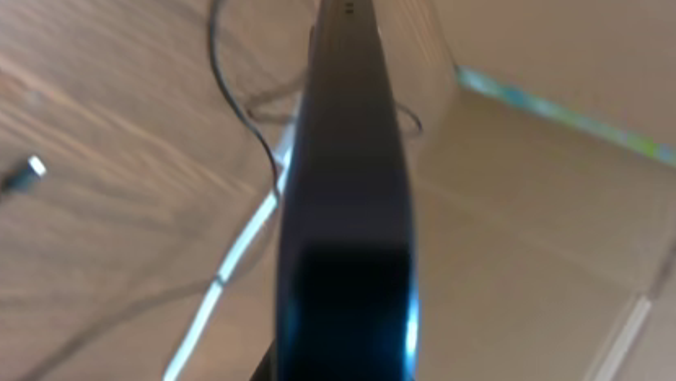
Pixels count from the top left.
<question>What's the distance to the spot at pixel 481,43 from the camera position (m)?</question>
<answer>0.847</answer>
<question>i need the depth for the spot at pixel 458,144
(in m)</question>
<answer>1.038</answer>
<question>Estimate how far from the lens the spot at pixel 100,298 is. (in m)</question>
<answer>0.505</answer>
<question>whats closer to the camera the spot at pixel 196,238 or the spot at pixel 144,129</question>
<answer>spot at pixel 144,129</answer>
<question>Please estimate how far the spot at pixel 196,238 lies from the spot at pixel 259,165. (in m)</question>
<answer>0.112</answer>
